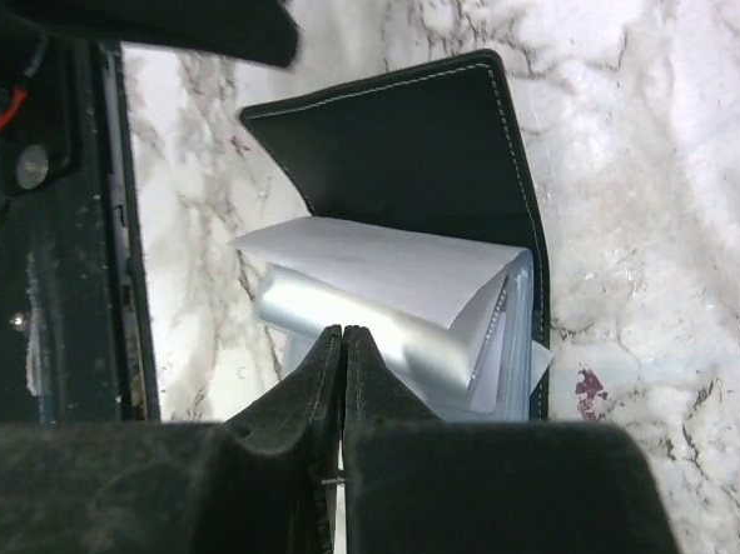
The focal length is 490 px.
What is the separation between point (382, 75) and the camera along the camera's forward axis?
149 millimetres

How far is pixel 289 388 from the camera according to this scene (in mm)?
97

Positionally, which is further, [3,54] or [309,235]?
[3,54]

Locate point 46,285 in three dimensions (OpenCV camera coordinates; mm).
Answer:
(-206, 6, 309)

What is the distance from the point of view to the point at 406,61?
8.71 inches

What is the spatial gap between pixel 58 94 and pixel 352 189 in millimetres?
247

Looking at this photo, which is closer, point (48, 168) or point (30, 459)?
point (30, 459)

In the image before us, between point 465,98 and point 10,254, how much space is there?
1.079 ft

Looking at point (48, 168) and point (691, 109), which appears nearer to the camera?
point (691, 109)

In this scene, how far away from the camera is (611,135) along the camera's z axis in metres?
0.182

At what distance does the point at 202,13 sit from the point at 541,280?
0.473ft

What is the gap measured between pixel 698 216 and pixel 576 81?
68 millimetres

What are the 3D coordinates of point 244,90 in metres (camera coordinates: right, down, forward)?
(-0.067, -0.099, 0.259)

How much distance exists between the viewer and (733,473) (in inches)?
6.16

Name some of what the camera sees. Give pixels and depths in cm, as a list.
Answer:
- black stitched leather card holder (403, 146): 16.5 cm

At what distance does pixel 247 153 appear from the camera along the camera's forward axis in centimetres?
25.4

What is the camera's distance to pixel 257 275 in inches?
9.56

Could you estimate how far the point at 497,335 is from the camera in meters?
0.170
